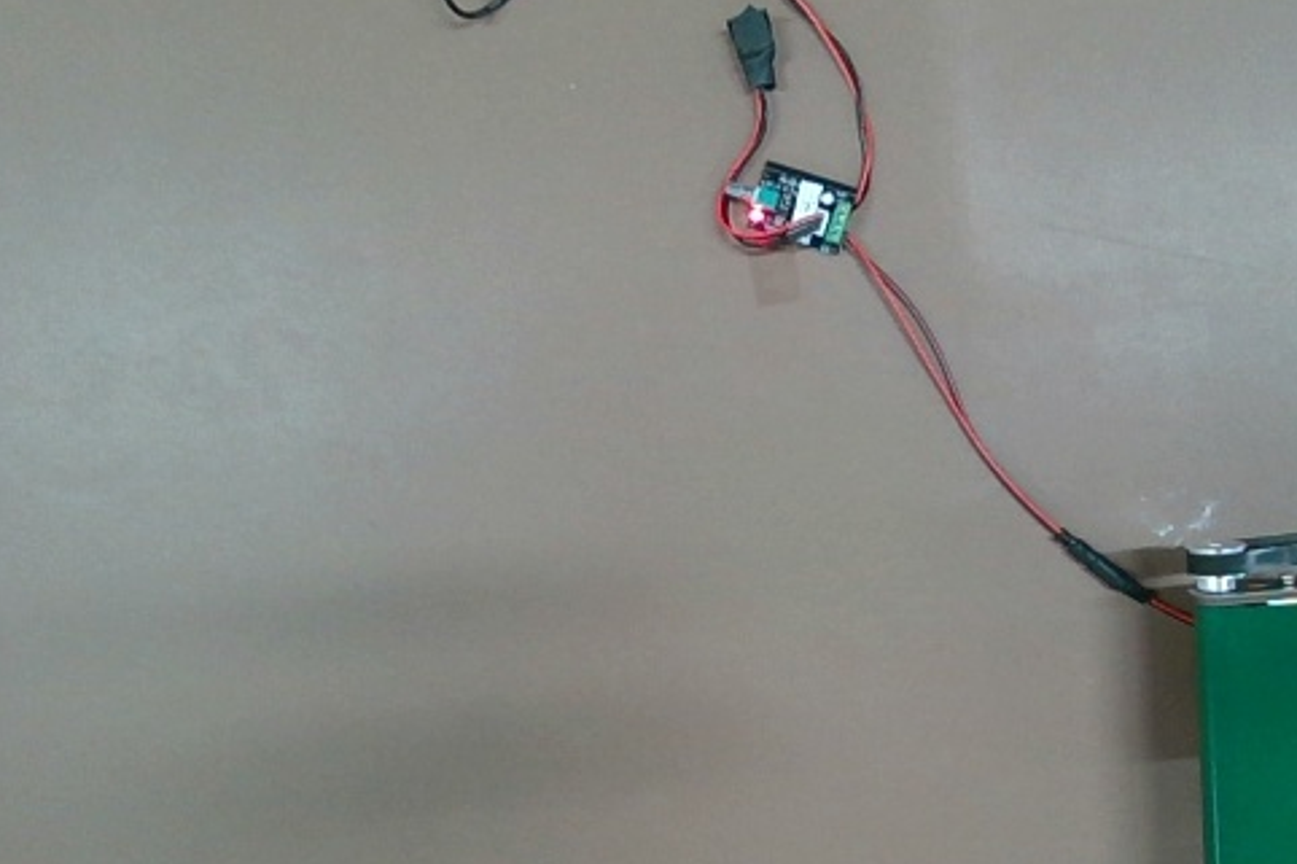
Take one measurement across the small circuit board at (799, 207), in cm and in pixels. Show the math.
Actual size ≈ 4.9 cm
Edge pixels: (754, 192), (846, 223)
Size in the image = √((846 − 754)² + (223 − 192)²) = 97 px
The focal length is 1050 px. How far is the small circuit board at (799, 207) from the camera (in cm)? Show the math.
Depth = focal length × actual size / size in the image = 1050 × 4.9 / 97 = 53.0 cm
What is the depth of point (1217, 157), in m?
0.531
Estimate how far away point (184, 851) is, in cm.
57.9
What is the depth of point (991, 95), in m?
0.530
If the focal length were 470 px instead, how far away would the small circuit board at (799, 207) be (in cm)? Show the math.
Depth = focal length × actual size / size in the image = 470 × 4.9 / 97 = 23.7 cm
